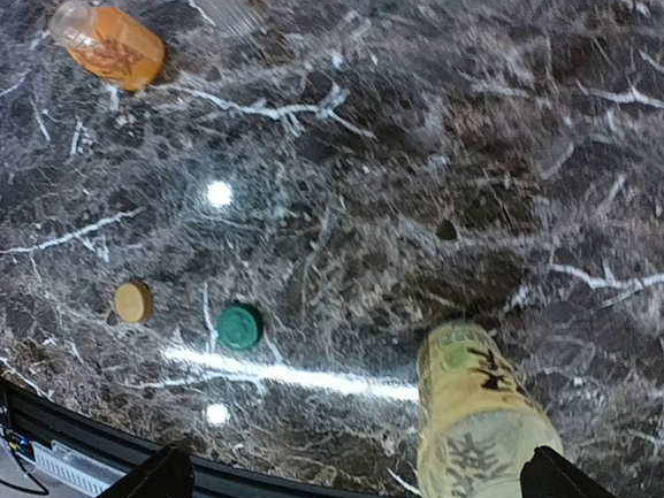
Question: Is pulling the cap at <238, 322> to the right in the photo a way to move it away from the bottle at <104, 38>? Format: JSON
Answer: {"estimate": "yes"}

Question: Which way should a wrist camera swing, right or left, to re-center its view from the bottle at <104, 38> to the cap at <238, 322>? Format: JSON
Answer: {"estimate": "right"}

